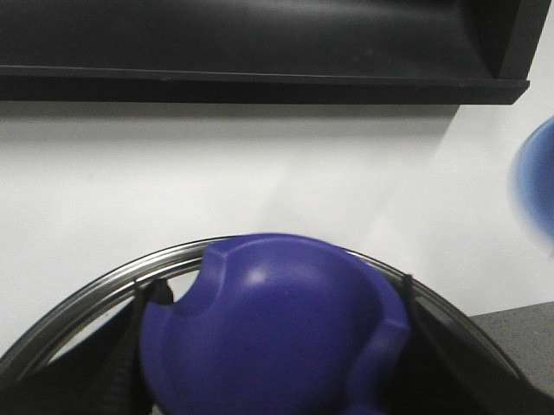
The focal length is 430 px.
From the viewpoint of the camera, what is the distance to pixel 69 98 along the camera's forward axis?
289 millimetres

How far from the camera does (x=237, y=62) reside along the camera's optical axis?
0.320 metres

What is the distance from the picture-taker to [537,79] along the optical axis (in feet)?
1.547

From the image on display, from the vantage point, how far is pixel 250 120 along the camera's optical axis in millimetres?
391

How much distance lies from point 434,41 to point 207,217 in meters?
0.259

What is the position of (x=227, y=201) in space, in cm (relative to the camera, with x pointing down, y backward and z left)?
(1.0, -40.9, 4.8)

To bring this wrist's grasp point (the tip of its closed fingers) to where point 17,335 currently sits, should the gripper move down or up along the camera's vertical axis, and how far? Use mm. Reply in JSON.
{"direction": "down", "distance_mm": 100}

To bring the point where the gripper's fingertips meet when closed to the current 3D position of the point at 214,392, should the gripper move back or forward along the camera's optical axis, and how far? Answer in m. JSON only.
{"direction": "back", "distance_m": 0.026}

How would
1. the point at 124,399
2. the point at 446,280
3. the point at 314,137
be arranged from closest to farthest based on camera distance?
the point at 124,399 → the point at 314,137 → the point at 446,280

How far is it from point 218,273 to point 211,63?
0.779 feet

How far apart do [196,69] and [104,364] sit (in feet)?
0.872

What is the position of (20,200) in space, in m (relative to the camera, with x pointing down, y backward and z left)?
(0.008, -0.352, 0.210)

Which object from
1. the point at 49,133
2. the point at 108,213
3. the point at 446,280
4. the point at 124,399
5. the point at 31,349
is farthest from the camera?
the point at 446,280

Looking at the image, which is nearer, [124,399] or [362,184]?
[124,399]

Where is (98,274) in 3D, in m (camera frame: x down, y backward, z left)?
(0.077, -0.395, 0.165)

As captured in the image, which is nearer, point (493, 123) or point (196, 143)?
point (196, 143)

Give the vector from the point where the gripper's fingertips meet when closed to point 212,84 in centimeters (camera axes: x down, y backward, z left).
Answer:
(-10.9, -19.1, 4.6)

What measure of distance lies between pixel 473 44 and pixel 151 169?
1.008 feet

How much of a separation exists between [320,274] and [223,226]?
0.308m

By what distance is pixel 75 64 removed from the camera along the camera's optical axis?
11.31 inches

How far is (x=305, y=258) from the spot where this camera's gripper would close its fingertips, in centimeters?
1.7

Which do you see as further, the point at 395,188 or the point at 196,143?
the point at 395,188

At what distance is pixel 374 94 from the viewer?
1.147 feet

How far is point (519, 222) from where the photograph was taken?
21.38 inches

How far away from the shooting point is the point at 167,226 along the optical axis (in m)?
0.399

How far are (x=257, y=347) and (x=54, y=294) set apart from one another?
1.154ft

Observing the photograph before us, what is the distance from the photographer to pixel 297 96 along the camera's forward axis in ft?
1.087
